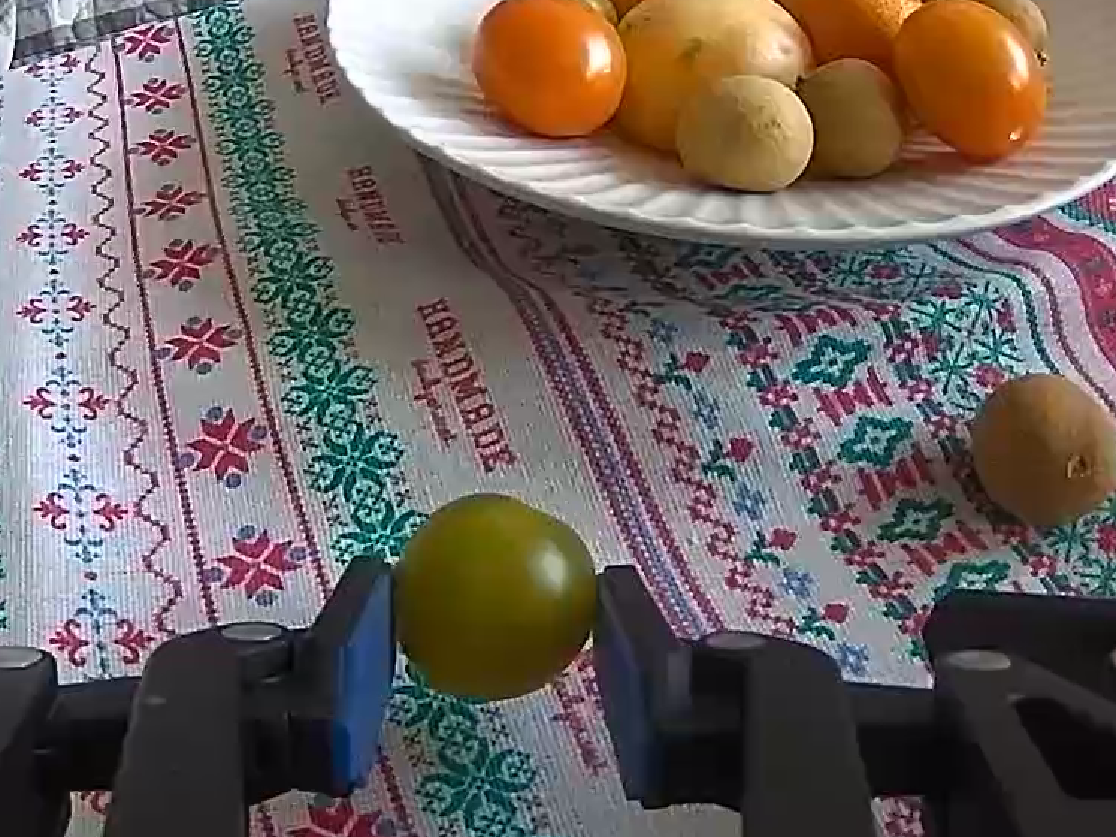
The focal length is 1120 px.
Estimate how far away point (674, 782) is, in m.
0.099
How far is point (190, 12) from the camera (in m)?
0.337
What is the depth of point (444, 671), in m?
0.144
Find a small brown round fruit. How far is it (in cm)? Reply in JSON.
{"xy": [1043, 438], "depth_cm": 18.1}
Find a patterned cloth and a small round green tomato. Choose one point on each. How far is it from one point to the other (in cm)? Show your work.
Patterned cloth: pixel (79, 356), depth ≈ 23.6 cm
Small round green tomato: pixel (495, 586), depth ≈ 14.3 cm
Offset in the image plane ≈ 9.6 cm
Depth offset = 23.6 − 14.3 = 9.3 cm
Distance = √(offset in the image plane² + depth offset²) = √(9.6² + 9.3²) = 13.4 cm
